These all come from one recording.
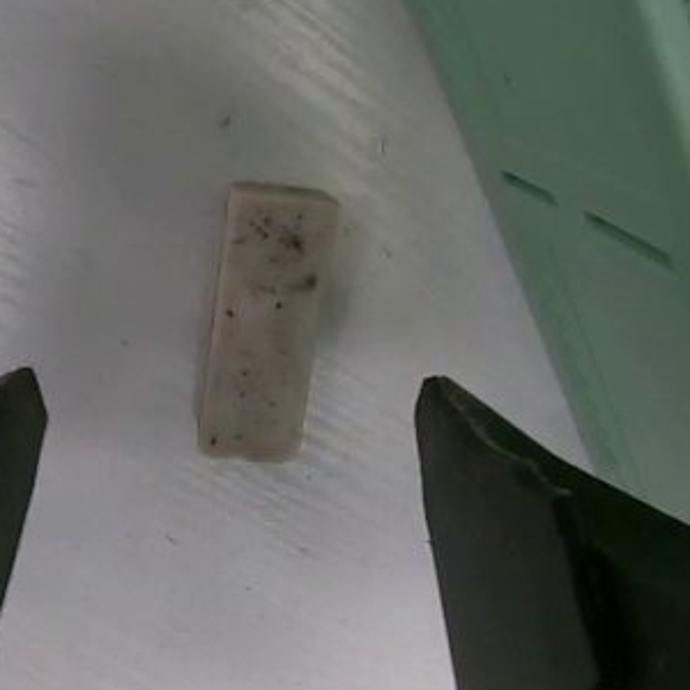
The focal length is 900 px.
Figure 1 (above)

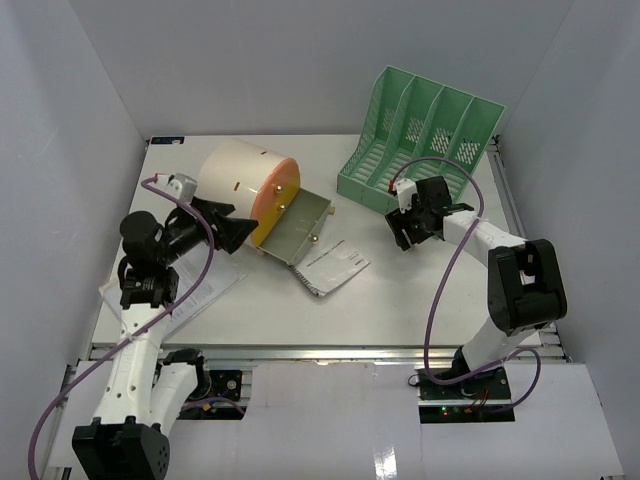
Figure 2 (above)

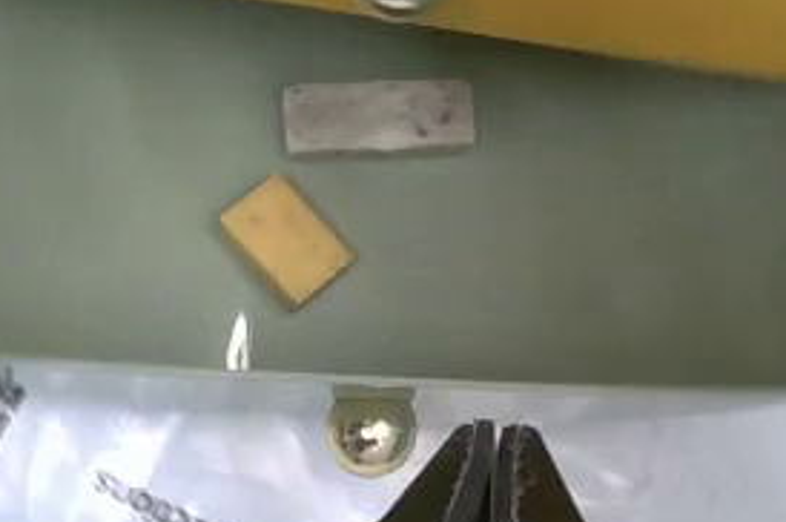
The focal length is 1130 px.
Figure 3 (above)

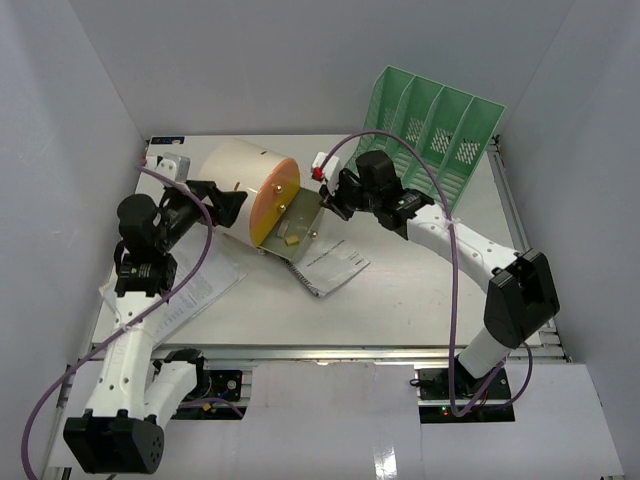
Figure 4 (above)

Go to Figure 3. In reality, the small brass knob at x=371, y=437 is 24 mm wide.
